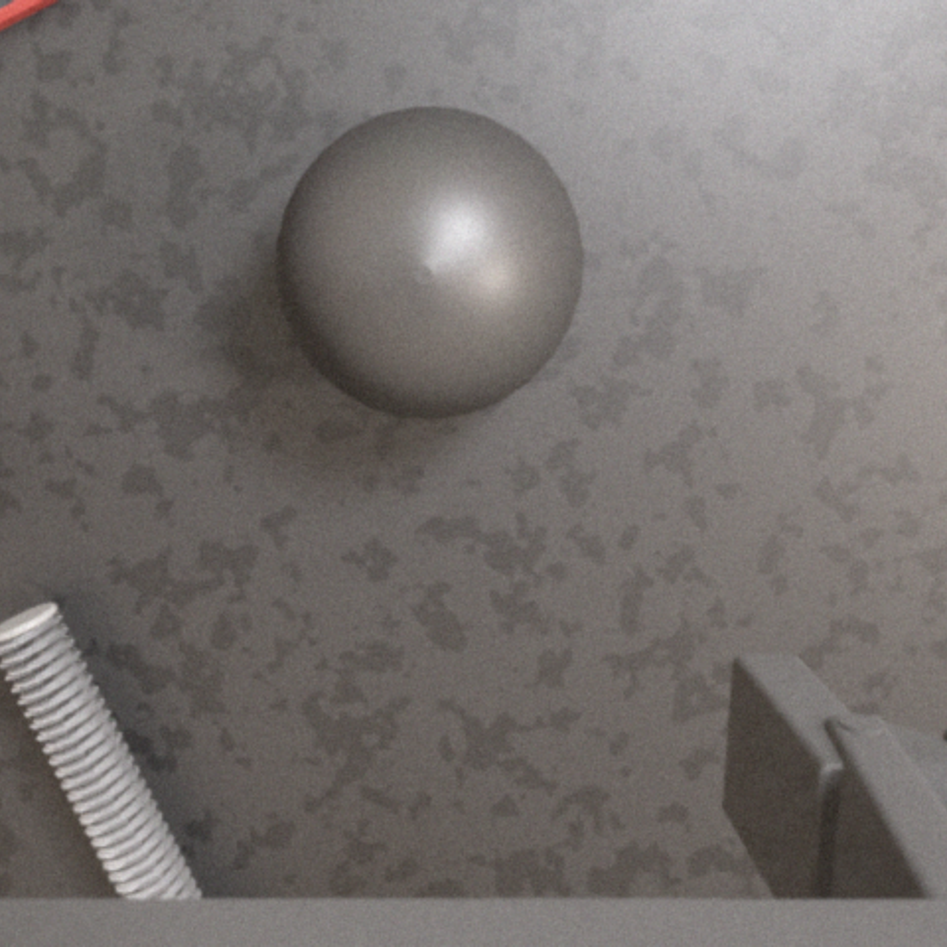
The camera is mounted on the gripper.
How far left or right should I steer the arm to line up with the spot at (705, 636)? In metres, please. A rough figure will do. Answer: 0.09m to the right.
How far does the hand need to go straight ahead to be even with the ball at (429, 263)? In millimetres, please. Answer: About 70mm.
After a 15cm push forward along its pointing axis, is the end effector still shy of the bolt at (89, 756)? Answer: Nope.
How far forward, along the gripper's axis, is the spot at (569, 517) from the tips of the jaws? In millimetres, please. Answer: About 135mm.
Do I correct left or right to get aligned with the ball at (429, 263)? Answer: Right.
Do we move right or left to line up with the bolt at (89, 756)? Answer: Left.
